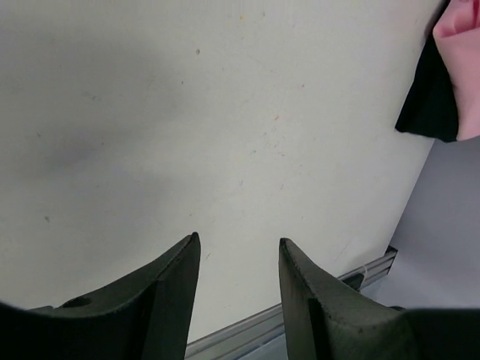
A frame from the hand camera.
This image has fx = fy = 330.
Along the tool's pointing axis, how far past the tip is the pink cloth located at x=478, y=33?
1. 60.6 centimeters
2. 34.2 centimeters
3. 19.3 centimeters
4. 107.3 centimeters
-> 2
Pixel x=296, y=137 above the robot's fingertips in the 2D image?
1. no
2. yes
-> 2
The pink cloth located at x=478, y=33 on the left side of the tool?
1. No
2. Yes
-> 1
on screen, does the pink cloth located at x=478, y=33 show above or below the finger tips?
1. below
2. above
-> 2
